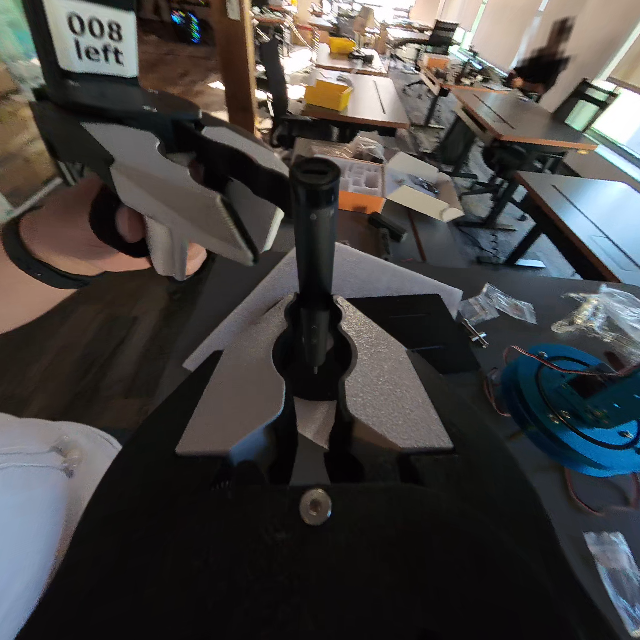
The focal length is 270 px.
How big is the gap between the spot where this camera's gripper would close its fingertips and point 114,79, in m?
0.175

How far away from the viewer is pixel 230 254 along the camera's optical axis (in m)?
0.099

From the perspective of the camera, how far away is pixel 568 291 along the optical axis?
461 mm

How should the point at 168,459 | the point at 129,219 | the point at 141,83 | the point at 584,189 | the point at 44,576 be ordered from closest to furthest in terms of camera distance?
the point at 168,459, the point at 129,219, the point at 44,576, the point at 584,189, the point at 141,83

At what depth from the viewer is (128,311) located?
5.222 feet

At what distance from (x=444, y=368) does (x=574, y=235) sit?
1563 millimetres

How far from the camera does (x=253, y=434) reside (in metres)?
0.067

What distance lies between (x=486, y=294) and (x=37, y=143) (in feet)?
11.376

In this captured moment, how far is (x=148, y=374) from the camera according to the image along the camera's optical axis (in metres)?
1.376

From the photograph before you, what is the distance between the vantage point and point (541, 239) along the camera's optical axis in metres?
2.521

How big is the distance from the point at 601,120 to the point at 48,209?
5.496m

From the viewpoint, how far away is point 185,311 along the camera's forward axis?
1.635 meters

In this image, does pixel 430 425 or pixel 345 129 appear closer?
pixel 430 425

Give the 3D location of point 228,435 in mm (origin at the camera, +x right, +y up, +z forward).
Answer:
(-23, -29, 67)

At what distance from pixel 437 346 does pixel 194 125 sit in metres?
0.341

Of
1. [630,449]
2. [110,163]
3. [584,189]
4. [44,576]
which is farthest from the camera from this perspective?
[584,189]

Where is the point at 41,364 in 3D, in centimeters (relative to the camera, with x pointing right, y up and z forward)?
(-139.8, -22.5, 135.0)

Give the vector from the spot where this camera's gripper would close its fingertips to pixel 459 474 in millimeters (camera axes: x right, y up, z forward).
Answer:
(32, -47, -94)

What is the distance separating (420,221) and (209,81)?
540.7 cm

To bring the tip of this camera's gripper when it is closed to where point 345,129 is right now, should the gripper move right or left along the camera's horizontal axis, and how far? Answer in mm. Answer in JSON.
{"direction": "right", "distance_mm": 191}

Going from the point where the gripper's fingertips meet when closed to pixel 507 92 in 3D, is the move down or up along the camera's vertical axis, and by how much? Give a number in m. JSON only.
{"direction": "up", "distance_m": 2.543}

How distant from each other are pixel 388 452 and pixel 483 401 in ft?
1.060

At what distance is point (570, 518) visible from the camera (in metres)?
0.258

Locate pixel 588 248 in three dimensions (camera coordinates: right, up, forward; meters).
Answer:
(1.260, 0.336, 1.262)

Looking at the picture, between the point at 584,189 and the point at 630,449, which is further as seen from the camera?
the point at 584,189

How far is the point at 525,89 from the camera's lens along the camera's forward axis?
3.321 meters

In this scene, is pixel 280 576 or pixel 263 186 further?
pixel 263 186
